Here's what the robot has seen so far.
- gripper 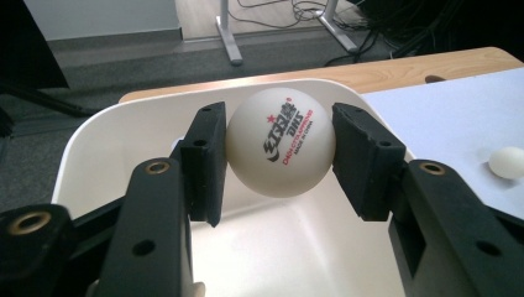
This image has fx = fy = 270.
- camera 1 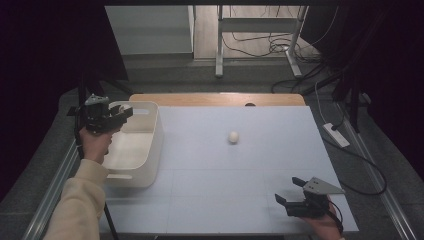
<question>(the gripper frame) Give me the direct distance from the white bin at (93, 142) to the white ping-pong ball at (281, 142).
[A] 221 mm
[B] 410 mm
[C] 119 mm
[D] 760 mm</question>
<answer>[C] 119 mm</answer>
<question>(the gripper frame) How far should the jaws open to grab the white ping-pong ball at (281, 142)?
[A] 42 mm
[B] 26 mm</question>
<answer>[A] 42 mm</answer>
